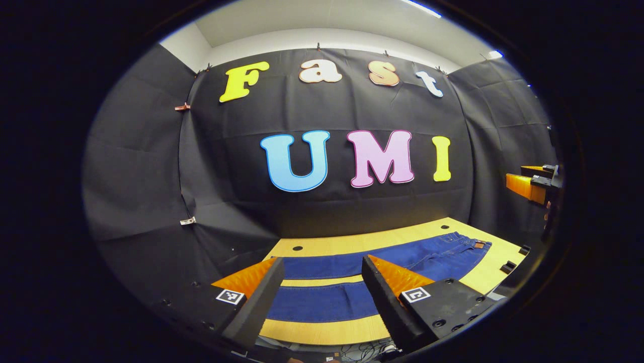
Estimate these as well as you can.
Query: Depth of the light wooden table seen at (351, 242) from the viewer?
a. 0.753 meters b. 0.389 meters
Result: a. 0.753 meters
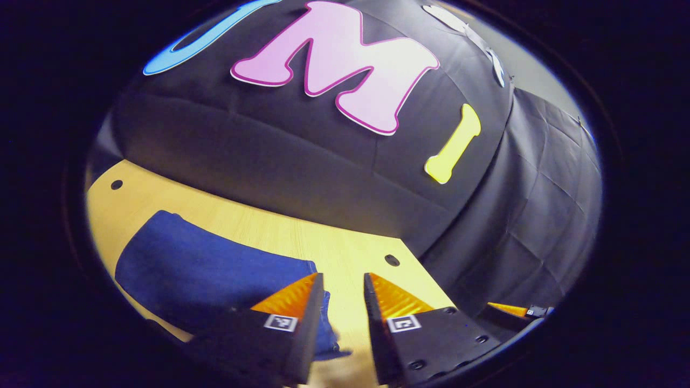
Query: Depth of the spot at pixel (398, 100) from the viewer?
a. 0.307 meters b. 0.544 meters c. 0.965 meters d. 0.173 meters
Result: a. 0.307 meters
